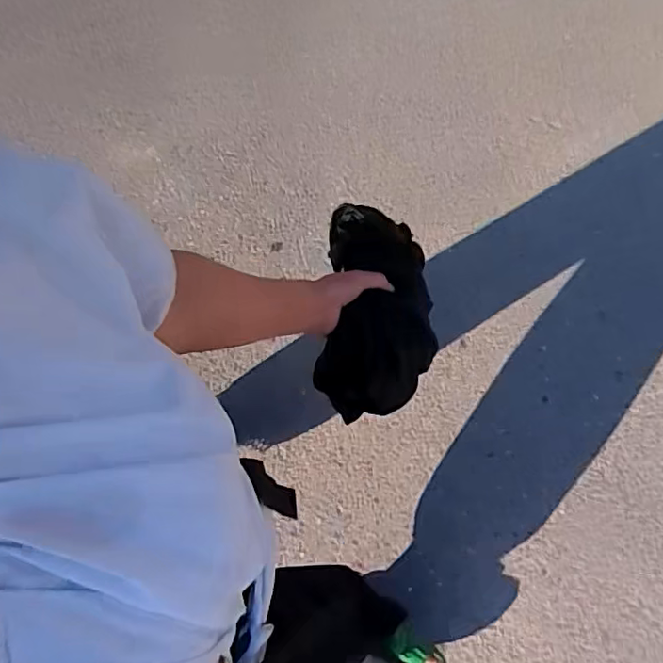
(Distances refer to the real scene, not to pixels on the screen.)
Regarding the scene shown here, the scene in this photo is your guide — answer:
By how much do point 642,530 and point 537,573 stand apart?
0.254 meters

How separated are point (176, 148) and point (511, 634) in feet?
4.725

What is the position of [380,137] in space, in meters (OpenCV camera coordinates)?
(0.139, -0.548, 1.631)

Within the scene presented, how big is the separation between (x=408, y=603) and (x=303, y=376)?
1.774 ft

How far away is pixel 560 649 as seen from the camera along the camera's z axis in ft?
3.923

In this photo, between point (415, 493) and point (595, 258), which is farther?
point (595, 258)

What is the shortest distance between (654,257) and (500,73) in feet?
2.280

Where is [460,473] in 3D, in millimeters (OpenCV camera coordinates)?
(291, 321, 1322)

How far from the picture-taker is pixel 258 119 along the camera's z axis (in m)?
1.650

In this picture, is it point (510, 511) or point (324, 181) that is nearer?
point (510, 511)

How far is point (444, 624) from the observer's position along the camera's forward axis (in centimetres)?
119.2

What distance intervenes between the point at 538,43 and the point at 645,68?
13.58 inches

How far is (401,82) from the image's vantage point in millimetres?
1724

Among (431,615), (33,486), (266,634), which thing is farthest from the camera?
(431,615)

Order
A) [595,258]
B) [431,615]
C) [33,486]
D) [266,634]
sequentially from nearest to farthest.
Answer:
[33,486]
[266,634]
[431,615]
[595,258]

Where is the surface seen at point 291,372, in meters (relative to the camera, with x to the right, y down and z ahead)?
(-0.098, 0.100, 1.406)

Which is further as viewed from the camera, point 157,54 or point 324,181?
point 157,54

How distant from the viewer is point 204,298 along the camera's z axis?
0.447 m

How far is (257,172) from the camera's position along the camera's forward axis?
160.5 cm

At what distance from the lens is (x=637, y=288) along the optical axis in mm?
1497

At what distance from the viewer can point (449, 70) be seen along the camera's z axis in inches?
68.56

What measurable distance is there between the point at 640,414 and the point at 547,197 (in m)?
0.621

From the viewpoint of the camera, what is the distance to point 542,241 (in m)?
1.560
